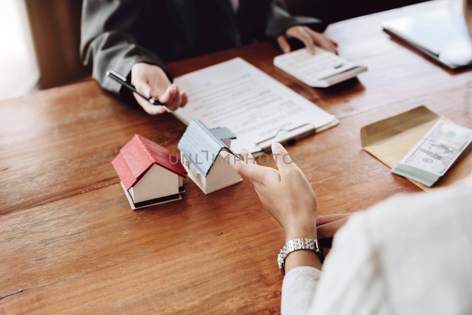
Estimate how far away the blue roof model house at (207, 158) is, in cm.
89.5
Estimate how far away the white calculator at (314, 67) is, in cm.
135.4
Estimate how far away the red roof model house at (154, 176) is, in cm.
86.7
